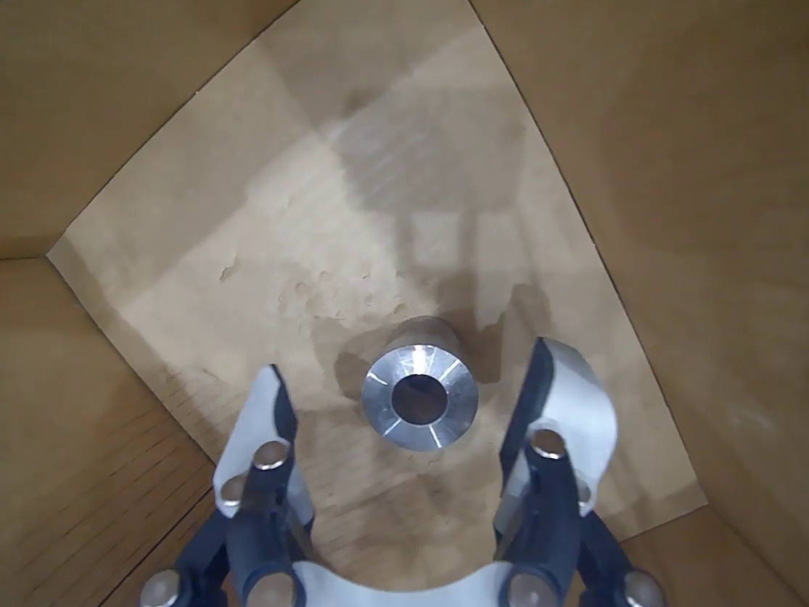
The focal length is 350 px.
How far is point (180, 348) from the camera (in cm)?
17.4
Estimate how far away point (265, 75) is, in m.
0.131
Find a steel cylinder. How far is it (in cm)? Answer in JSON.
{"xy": [420, 430], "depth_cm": 12.8}
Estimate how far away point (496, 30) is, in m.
0.115
